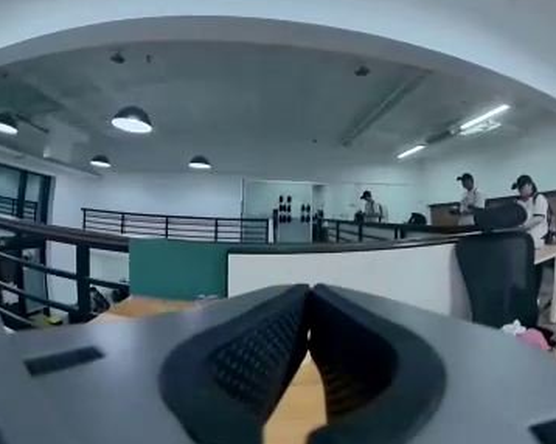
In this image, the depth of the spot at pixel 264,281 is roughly 0.947 m.
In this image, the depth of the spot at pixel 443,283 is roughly 0.988 m.
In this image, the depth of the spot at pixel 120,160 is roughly 5.487 m.
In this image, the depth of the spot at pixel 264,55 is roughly 2.653 m.
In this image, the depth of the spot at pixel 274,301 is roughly 0.102 m.
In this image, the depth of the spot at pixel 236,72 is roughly 3.016 m.
